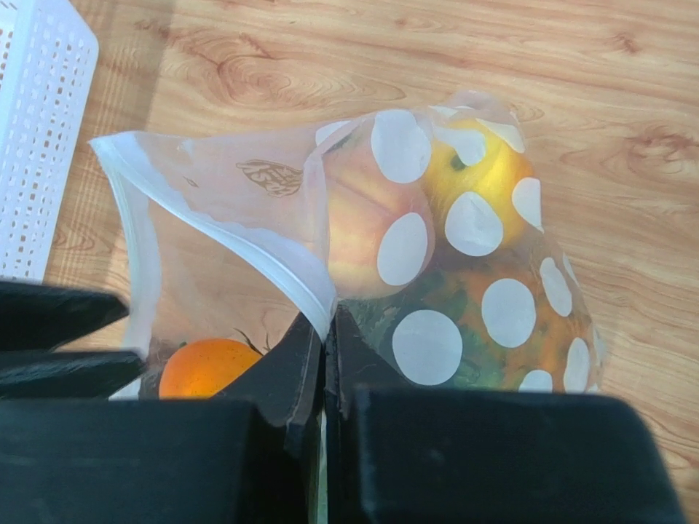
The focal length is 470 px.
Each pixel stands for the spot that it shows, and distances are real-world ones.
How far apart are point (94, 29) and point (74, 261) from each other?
20.1 cm

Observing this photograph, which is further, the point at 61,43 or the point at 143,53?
the point at 143,53

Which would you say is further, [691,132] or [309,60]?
[309,60]

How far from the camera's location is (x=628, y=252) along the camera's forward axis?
313 mm

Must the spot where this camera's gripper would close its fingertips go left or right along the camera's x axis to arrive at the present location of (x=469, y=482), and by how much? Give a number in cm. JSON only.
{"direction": "right", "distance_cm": 1.7}

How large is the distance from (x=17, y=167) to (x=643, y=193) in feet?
1.379

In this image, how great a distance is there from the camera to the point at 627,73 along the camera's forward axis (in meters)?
0.313

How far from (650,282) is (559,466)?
1.090 feet

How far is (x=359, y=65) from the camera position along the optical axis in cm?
34.6

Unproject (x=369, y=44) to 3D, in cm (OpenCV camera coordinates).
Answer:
(1.4, -16.0, 34.5)

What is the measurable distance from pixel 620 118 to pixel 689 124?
40 millimetres

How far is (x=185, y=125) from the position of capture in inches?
14.68

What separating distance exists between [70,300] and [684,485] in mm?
366

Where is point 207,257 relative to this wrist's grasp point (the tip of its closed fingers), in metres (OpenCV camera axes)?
(-0.105, -0.020, 0.223)

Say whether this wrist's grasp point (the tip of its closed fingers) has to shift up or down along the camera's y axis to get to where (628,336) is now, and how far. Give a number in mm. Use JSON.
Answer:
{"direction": "down", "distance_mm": 32}

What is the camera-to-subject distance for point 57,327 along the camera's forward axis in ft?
0.498

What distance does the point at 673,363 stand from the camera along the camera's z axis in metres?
0.309

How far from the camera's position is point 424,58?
13.28 inches

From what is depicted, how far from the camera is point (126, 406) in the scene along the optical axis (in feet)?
0.110

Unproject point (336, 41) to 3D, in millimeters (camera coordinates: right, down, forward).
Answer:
(-10, -165, 350)

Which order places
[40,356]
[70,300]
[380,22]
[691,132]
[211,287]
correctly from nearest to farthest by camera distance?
[40,356]
[70,300]
[691,132]
[380,22]
[211,287]

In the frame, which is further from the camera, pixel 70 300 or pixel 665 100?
pixel 665 100

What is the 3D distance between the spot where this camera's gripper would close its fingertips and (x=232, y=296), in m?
0.235

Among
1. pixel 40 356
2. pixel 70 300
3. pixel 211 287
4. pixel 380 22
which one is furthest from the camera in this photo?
pixel 211 287

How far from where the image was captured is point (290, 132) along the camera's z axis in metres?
0.356

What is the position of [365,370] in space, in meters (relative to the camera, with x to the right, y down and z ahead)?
(0.003, 0.021, 0.092)
